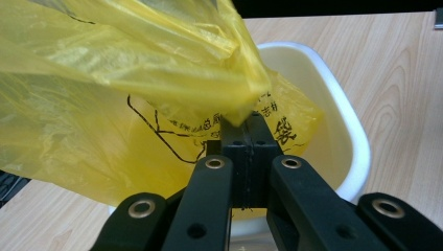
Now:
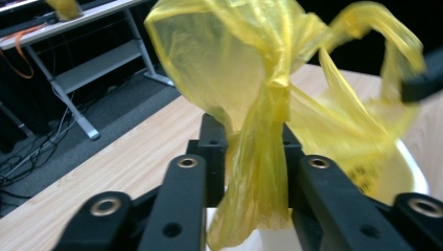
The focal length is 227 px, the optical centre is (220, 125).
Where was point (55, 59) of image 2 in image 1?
hidden
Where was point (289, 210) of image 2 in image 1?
on the gripper
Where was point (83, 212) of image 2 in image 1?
on the gripper
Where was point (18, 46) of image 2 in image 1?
out of view
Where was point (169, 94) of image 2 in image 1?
hidden
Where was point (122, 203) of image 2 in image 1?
on the gripper
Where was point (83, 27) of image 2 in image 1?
hidden
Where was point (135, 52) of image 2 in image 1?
hidden
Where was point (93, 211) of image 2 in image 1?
on the gripper
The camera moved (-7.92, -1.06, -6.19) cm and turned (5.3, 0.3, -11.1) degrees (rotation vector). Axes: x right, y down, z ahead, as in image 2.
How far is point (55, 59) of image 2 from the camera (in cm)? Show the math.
Same point in image 1: hidden, so can't triangulate
Depth: about 169.9 cm
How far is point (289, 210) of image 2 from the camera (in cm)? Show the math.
Same point in image 1: it moves with the camera, so can't triangulate
Depth: about 8.2 cm
